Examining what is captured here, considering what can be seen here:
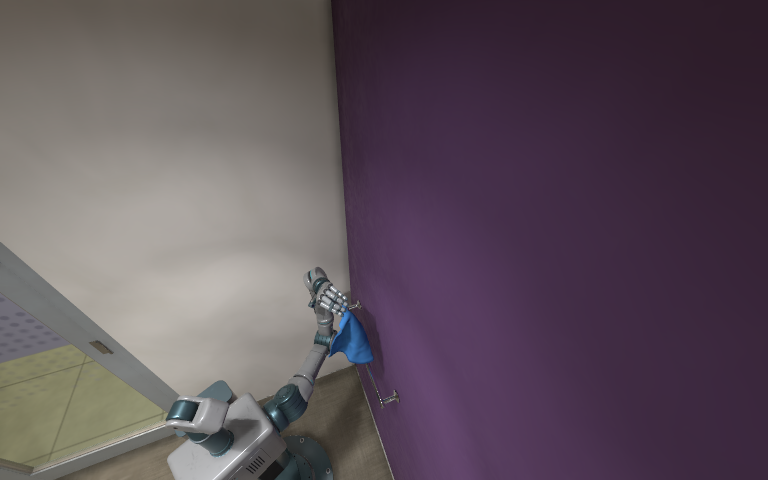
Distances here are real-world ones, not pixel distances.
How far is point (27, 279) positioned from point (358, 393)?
183.2 centimetres

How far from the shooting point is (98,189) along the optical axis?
0.84 meters

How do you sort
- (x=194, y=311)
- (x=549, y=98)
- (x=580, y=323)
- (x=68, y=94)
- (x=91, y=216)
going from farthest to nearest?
(x=194, y=311) → (x=91, y=216) → (x=68, y=94) → (x=580, y=323) → (x=549, y=98)

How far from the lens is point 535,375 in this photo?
363mm

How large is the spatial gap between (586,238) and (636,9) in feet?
0.55

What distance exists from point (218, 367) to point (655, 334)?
1888 millimetres

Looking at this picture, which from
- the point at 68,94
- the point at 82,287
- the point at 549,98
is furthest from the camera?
the point at 82,287

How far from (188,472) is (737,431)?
1.13m

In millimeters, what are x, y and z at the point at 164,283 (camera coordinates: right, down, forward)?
(-861, 171, 1126)

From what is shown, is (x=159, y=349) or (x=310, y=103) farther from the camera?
(x=159, y=349)

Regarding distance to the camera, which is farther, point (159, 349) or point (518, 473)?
point (159, 349)

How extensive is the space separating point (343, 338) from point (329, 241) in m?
0.47

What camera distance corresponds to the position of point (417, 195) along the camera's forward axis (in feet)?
1.82

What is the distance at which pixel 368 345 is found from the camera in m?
1.06

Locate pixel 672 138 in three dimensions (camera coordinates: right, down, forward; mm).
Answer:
(190, -67, 189)

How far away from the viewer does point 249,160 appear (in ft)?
3.12

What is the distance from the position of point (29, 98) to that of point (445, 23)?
96.2cm

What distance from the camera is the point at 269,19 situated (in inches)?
29.38

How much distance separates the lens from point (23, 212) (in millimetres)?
809

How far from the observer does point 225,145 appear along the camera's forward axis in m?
0.90

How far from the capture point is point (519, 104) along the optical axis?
0.29 metres

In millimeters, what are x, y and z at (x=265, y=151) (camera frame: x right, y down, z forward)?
(-394, -294, 953)

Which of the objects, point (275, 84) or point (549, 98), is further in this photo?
point (275, 84)
